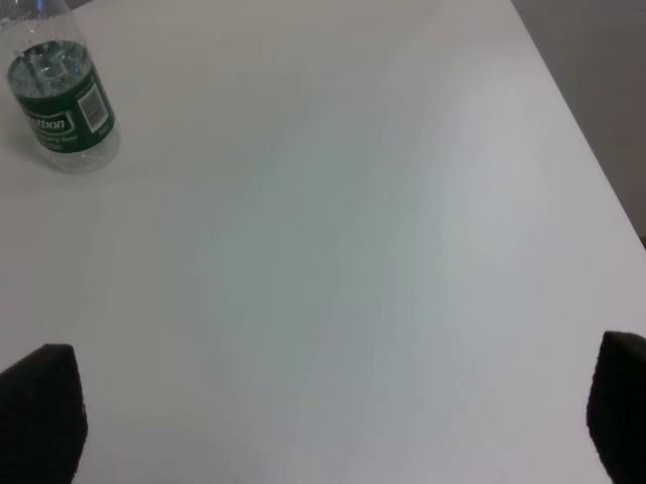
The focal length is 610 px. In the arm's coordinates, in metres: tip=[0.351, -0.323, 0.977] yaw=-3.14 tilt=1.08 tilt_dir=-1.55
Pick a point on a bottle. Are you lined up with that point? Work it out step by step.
Bottle: at (47, 68)
Where the gripper would land if lowered vertically: below the picture
Offset right in the picture ≈ -0.183 m
Offset up in the picture ≈ 0.287 m
Picture right, in the arm's axes = (cos(yaw), sin(yaw)) = (cos(-3.14), sin(-3.14)) = (-1.000, -0.002)
Picture up, in the arm's axes = (-sin(yaw), cos(yaw)) = (0.002, -1.000)
Move = offset right · picture right + offset up · picture up = -0.183 · (-1.000, -0.002) + 0.287 · (0.002, -1.000) = (0.184, -0.287) m
New position = tip + move = (0.351, -0.323) + (0.184, -0.287) = (0.535, -0.610) m
Distance to move = √(0.184² + (-0.287)²) = 0.341 m
Lined up (within 0.02 m)? 0.341 ≥ 0.02, so no
